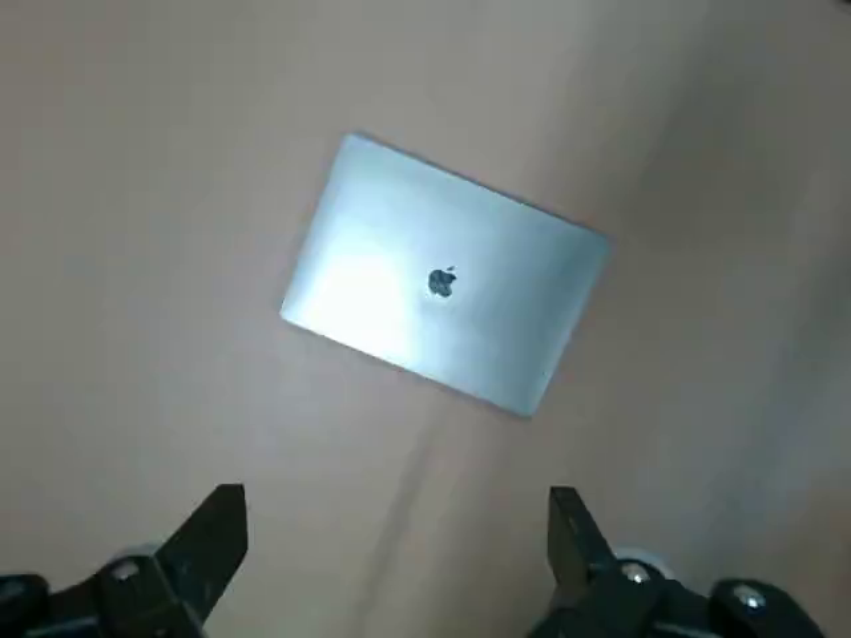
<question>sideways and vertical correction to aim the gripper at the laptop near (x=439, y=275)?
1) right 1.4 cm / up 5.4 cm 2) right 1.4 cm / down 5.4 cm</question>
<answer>1</answer>
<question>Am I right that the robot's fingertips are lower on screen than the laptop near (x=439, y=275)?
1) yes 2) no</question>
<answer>1</answer>
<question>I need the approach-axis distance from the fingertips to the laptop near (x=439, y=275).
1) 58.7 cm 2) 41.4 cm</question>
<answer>2</answer>
